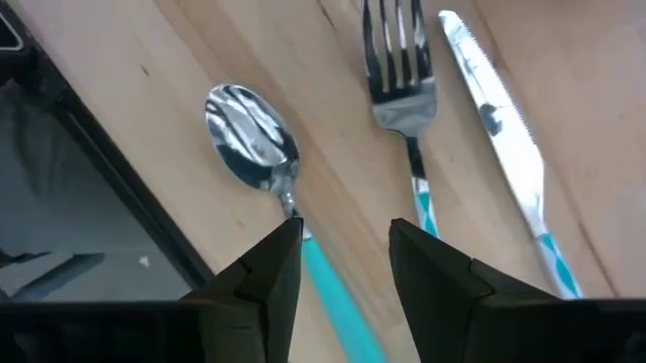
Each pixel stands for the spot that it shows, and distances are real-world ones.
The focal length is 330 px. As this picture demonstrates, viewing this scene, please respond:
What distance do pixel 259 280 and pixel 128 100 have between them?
161 mm

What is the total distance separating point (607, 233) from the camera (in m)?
0.161

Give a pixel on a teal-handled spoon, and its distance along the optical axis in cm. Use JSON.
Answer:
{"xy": [252, 136], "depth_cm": 15.8}

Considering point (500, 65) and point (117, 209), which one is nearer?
point (500, 65)

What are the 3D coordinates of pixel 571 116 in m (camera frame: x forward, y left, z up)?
(0.148, -0.115, 0.029)

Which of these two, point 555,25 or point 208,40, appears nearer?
point 555,25

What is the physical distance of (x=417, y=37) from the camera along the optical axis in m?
0.148

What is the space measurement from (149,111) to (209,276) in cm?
10.4

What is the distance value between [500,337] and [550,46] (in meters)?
0.140

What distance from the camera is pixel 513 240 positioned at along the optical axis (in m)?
0.170

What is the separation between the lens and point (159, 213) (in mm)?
197

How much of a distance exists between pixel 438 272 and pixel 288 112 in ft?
0.387

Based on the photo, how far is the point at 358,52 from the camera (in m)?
0.155

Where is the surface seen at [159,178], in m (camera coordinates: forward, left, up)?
(0.191, 0.093, 0.001)

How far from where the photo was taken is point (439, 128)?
16.0 cm

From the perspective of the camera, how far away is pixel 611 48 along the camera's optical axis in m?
0.137

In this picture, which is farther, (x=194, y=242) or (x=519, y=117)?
(x=194, y=242)

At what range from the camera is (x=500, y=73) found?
0.483 ft
